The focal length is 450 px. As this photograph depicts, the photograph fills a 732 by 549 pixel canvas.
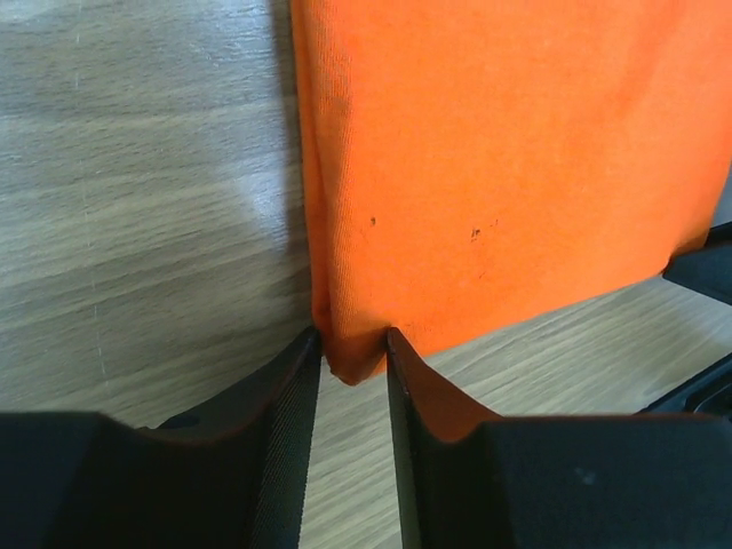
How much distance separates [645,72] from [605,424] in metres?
0.181

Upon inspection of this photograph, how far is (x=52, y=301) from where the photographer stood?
0.359 ft

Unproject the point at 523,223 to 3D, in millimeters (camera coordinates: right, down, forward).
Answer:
(56, -20, 162)

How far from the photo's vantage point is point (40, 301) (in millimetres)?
108

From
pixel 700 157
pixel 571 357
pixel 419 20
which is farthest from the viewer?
pixel 571 357

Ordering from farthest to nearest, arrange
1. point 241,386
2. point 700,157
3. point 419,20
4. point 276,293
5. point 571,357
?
point 571,357, point 700,157, point 276,293, point 419,20, point 241,386

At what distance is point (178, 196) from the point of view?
0.115m

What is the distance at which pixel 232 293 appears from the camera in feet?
0.434

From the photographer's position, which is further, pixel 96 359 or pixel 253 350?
pixel 253 350

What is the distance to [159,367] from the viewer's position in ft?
0.425

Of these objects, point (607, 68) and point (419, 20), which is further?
point (607, 68)

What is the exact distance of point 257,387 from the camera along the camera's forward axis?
9.3 cm

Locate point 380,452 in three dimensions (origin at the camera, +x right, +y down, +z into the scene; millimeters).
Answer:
(5, 75, 194)

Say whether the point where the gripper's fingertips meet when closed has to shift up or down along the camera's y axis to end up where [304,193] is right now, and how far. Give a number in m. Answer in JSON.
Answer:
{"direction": "up", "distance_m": 0.044}

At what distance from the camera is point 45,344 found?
0.112 meters

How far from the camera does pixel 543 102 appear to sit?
0.483ft

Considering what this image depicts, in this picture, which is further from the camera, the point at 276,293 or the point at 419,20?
the point at 276,293

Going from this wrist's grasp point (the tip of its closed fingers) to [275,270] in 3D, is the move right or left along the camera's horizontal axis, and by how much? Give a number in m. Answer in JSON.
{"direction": "left", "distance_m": 0.022}

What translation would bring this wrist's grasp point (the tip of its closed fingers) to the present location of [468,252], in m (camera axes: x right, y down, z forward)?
(0.040, -0.028, 0.005)

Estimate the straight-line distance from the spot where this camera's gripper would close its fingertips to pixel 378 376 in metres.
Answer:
0.034

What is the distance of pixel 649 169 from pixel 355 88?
0.143 m

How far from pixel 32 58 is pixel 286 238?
7.0 centimetres

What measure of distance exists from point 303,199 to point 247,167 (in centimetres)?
1.9

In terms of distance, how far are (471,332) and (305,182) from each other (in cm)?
8.7

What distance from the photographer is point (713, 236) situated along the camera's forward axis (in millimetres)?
233

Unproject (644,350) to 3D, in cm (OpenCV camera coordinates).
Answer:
(17.8, 4.6, 28.6)

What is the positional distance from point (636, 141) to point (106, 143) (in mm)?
184
